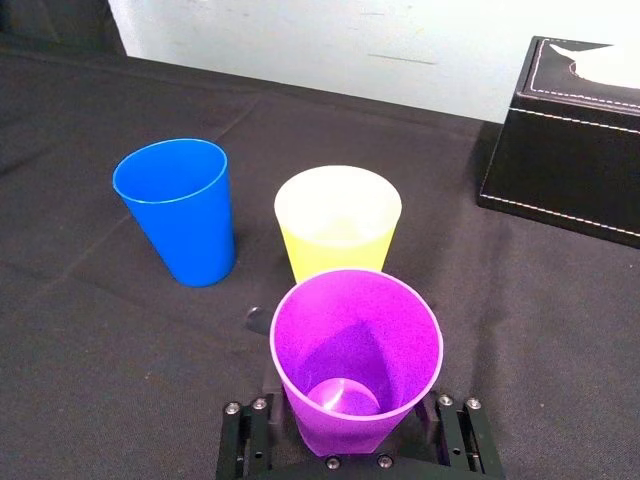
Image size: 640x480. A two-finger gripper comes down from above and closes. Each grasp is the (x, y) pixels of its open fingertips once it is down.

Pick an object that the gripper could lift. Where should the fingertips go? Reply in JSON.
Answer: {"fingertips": [[113, 227], [250, 188]]}

